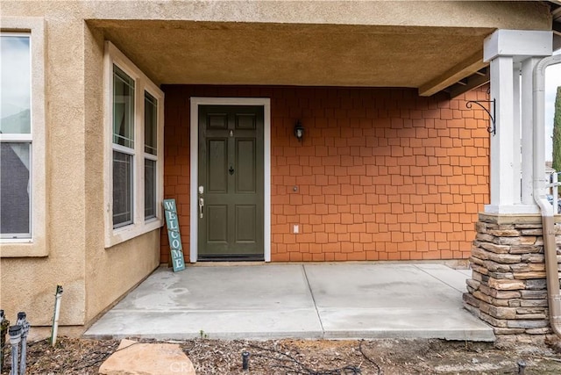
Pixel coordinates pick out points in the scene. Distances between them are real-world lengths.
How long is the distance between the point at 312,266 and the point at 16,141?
12.0 ft

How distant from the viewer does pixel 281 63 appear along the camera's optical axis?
3.95 metres

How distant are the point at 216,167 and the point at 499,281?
3640 mm

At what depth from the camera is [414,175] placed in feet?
16.5

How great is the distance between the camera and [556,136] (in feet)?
56.3

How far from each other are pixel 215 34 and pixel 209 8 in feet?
1.15

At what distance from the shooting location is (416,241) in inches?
197

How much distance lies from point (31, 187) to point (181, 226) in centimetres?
238

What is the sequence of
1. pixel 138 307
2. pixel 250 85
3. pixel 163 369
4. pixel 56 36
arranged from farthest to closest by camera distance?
pixel 250 85 > pixel 138 307 > pixel 56 36 > pixel 163 369

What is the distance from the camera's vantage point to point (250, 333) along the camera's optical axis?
8.82ft

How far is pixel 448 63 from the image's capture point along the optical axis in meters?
3.95

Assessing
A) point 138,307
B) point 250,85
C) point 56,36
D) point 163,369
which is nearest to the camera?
point 163,369

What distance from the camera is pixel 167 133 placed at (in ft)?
16.0

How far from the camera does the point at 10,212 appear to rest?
2.63m

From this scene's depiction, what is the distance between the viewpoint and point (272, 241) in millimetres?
4941

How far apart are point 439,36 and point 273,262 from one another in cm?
345

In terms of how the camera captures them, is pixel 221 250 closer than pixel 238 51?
No

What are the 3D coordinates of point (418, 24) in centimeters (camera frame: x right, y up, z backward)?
(118, 140, -291)

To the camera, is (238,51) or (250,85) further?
(250,85)

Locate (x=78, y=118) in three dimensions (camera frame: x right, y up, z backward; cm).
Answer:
(-160, 54, -269)

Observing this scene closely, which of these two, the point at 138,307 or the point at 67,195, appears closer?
the point at 67,195

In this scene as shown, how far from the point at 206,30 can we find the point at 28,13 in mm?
1356

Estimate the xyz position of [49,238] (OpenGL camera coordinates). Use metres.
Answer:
(-1.81, -0.40, -2.66)
